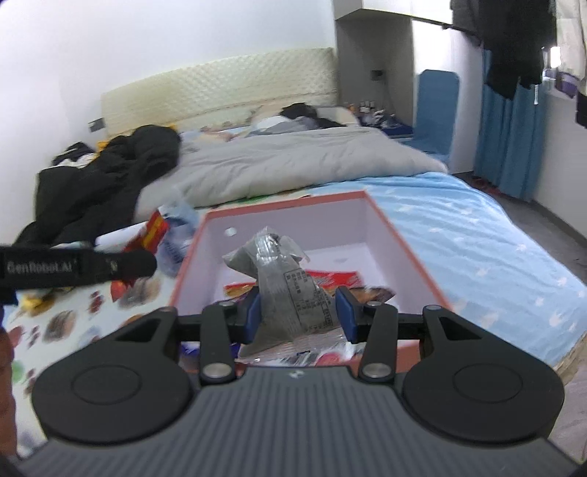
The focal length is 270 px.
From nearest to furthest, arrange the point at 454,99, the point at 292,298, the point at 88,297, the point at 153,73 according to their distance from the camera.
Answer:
the point at 292,298
the point at 88,297
the point at 454,99
the point at 153,73

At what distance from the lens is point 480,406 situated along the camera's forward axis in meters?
0.04

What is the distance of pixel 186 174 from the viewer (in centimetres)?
77.5

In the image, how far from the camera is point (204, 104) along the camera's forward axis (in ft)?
5.63

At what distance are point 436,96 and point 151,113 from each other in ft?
6.35

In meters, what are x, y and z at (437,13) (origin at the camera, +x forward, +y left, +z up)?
(1.231, -0.946, 1.449)

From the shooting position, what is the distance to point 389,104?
1869 millimetres

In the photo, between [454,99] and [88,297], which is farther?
[454,99]

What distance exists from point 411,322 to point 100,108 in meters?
2.40

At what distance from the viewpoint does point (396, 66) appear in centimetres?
162.4

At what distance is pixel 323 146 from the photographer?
925 millimetres

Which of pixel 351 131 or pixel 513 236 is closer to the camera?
pixel 513 236

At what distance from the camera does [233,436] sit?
0.04m

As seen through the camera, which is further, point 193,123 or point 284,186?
point 193,123

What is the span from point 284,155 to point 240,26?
4.723 feet

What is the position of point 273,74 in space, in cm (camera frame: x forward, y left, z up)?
(171.7, 17.4, 108.5)

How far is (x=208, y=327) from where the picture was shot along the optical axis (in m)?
0.08

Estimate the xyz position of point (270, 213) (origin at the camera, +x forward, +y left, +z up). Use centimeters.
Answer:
(49.8, 5.0, 2.6)

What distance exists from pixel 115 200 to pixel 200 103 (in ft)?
4.28

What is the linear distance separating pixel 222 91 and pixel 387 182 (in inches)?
58.61

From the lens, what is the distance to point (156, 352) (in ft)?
0.19

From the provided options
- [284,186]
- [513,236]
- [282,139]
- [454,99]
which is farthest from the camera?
[454,99]

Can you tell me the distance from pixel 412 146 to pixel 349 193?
1340 millimetres
